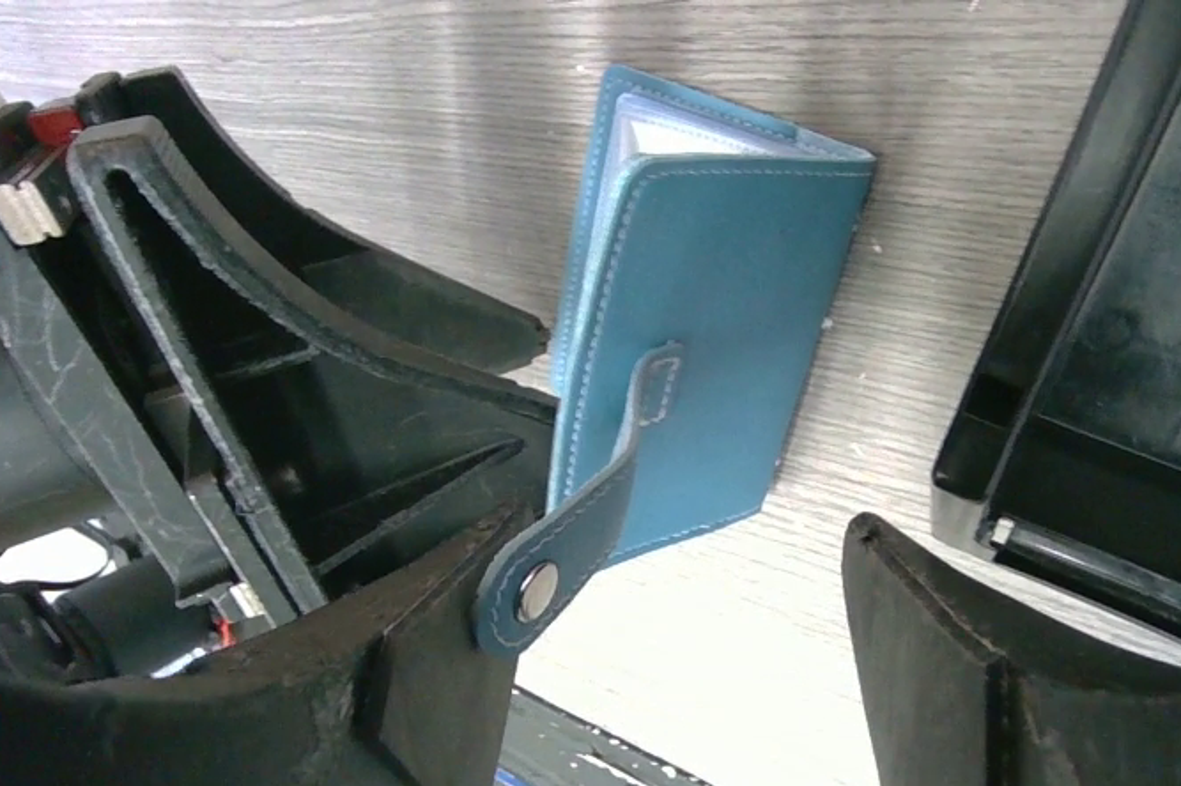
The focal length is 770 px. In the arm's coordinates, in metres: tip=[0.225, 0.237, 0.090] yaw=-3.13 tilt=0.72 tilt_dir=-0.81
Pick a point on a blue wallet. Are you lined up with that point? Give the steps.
Blue wallet: pixel (723, 193)
Going straight down, the gripper lands at: (835, 410)
Offset right in the picture ≈ -0.005 m
Offset up in the picture ≈ 0.061 m
Picture right, in the arm's axes = (cos(yaw), sin(yaw)) = (cos(-3.13), sin(-3.13)) = (-1.000, -0.012)
Picture up, in the arm's axes = (-sin(yaw), cos(yaw)) = (0.012, -1.000)
Move = offset right × picture right + offset up × picture up = -0.005 × (-1.000, -0.012) + 0.061 × (0.012, -1.000) = (0.006, -0.061) m
Target = tip + move = (0.225, 0.237) + (0.006, -0.061) = (0.231, 0.176) m
Distance to move = √(0.006² + (-0.061)²) = 0.061 m
Lined up (within 0.02 m)? 0.061 ≥ 0.02, so no
